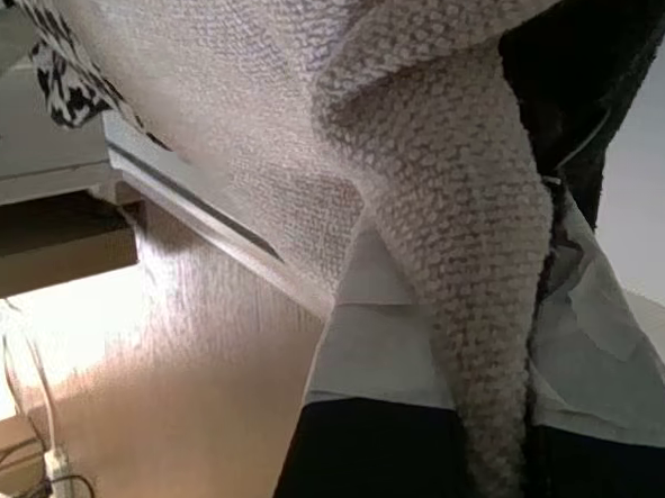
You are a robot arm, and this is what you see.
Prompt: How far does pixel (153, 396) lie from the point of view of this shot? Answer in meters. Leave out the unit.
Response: 0.949

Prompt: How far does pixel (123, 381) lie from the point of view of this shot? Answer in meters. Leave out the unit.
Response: 1.048

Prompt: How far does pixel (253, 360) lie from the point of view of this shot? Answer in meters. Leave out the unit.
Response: 0.675

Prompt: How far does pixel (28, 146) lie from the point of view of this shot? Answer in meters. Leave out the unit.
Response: 0.626

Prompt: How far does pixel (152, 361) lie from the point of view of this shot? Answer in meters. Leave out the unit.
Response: 0.914

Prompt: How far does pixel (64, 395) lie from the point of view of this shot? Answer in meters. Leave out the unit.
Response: 1.396

